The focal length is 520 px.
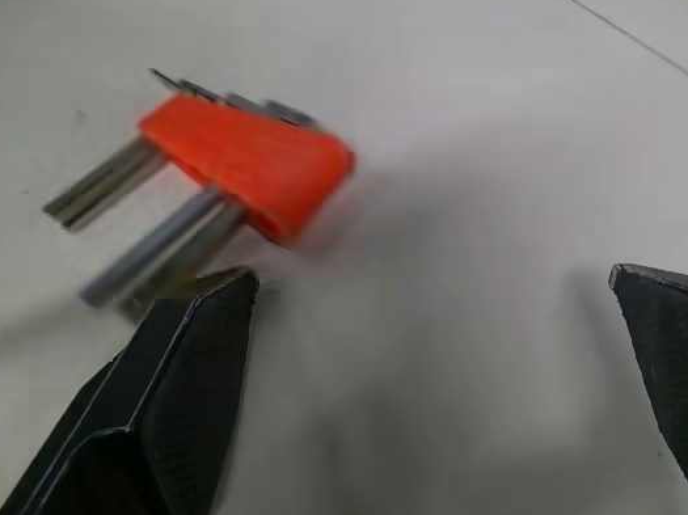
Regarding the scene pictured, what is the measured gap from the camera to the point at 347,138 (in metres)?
0.137

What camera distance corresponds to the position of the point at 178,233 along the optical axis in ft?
0.375

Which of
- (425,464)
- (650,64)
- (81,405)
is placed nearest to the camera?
(81,405)

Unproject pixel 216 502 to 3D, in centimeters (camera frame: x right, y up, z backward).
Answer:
(-2.1, -4.1, -8.7)

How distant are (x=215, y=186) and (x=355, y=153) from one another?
0.124 ft

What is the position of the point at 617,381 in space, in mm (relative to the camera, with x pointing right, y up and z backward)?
(56, -25, -104)

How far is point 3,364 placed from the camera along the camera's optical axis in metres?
0.098

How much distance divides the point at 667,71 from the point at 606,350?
116 mm

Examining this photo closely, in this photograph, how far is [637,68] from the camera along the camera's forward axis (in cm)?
17.0

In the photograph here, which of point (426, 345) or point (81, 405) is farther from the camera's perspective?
point (426, 345)

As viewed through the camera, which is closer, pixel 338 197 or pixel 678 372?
pixel 678 372

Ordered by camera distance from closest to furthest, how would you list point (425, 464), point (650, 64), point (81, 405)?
point (81, 405), point (425, 464), point (650, 64)

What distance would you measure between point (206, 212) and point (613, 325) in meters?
0.094

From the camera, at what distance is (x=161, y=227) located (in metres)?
0.115

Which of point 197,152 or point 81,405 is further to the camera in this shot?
point 197,152

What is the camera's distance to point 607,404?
10.0 centimetres

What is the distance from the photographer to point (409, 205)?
126 millimetres

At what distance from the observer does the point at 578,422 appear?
0.098 meters

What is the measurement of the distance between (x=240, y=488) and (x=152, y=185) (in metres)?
0.073

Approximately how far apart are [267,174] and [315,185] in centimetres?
1.1

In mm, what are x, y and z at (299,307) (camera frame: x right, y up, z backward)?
(-9, -10, -108)

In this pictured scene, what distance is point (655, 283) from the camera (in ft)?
0.276
